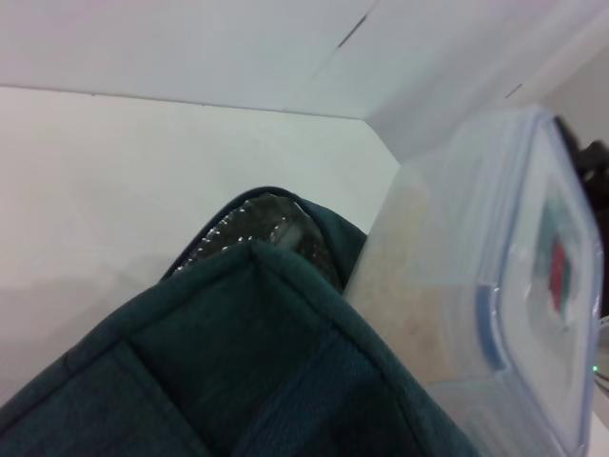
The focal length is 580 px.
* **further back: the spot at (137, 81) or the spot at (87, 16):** the spot at (137, 81)
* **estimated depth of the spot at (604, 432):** 76.6 centimetres
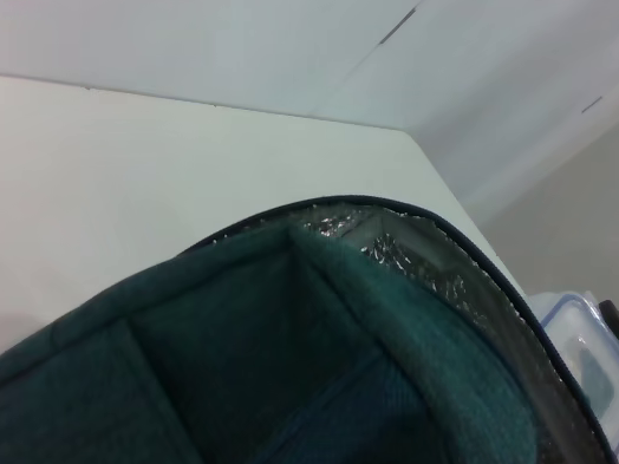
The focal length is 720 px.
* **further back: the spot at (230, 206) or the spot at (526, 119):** the spot at (526, 119)
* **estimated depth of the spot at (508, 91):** 93.8 centimetres
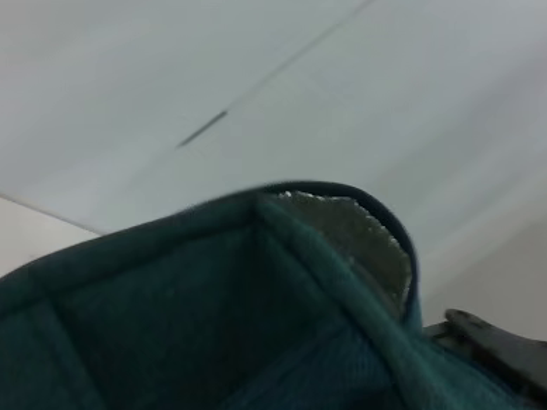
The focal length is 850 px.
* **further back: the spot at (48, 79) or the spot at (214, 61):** the spot at (214, 61)
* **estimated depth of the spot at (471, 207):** 117.4 centimetres
